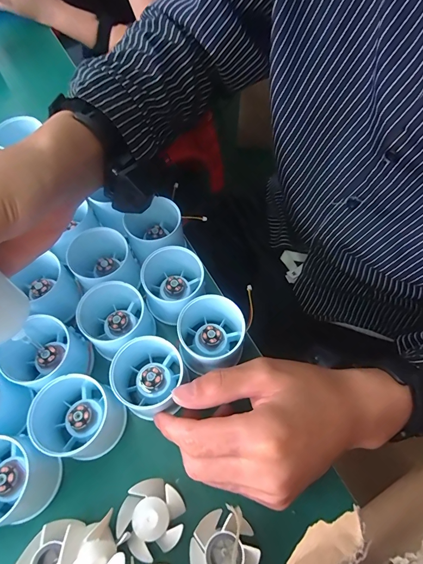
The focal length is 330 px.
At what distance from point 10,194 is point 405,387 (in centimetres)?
28.8

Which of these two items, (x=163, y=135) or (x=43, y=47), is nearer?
(x=163, y=135)

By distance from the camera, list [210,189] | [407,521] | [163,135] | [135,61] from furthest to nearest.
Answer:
[210,189] > [163,135] > [135,61] > [407,521]

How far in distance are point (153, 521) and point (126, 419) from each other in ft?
0.238

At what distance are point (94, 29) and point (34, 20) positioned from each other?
92 mm

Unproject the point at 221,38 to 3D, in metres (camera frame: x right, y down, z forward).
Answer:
(0.010, -0.247, 0.334)

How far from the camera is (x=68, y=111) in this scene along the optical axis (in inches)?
9.58

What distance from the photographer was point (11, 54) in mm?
511

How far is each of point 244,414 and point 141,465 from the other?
0.349ft

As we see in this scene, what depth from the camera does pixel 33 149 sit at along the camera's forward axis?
8.23 inches

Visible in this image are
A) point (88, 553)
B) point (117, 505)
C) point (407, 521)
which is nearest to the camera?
point (407, 521)

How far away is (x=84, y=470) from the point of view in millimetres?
245

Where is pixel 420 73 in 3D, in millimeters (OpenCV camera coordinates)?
(222, -222, 349)

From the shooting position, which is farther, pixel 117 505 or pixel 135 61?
pixel 135 61

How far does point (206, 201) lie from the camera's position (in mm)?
1088

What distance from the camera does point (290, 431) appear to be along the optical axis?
0.618ft

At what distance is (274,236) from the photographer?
0.519m

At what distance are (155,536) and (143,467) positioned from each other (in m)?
0.046

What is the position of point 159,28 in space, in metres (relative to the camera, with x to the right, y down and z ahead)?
(-0.049, -0.238, 0.308)

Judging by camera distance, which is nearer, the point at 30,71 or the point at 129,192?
the point at 129,192

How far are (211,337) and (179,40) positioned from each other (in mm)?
277

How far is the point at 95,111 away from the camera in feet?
0.813

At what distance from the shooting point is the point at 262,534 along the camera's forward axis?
230 mm
